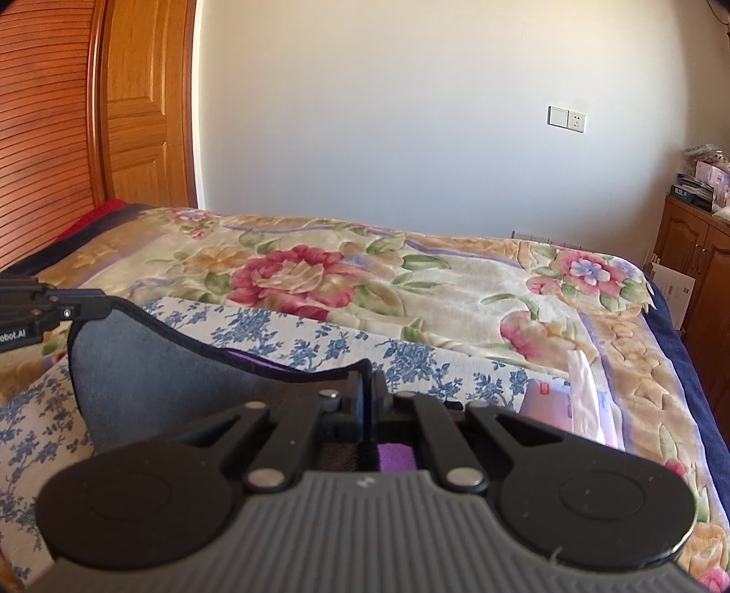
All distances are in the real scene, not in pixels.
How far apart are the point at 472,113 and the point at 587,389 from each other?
1382mm

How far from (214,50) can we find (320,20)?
2.193 feet

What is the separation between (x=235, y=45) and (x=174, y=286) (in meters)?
1.595

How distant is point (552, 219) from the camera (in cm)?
134.3

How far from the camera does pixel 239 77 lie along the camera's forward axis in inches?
56.29

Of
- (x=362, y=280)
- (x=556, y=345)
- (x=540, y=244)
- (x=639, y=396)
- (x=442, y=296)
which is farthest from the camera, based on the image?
(x=540, y=244)

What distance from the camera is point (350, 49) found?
1.243 m

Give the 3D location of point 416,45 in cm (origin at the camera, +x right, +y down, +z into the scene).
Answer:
(21.3, -111.9, 116.4)

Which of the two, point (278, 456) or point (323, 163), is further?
point (323, 163)

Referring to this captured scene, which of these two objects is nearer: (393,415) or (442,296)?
(393,415)

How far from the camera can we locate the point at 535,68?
1.057 metres

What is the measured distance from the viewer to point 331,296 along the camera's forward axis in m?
0.578

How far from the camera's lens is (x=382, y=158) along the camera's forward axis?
1.468 metres

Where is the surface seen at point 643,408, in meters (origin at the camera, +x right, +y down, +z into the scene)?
(0.370, 0.146, 0.324)

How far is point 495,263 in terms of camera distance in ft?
2.233

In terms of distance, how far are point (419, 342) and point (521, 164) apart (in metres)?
1.216

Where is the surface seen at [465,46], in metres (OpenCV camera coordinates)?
(0.418, -1.089, 1.107)

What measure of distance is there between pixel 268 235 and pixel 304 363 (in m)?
0.516

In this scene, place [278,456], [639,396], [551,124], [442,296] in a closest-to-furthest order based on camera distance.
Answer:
[278,456] → [639,396] → [442,296] → [551,124]

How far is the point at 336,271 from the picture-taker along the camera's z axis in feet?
2.174

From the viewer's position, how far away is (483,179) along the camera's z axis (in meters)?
1.373

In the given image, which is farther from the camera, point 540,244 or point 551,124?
point 551,124

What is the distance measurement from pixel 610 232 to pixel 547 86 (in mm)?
722
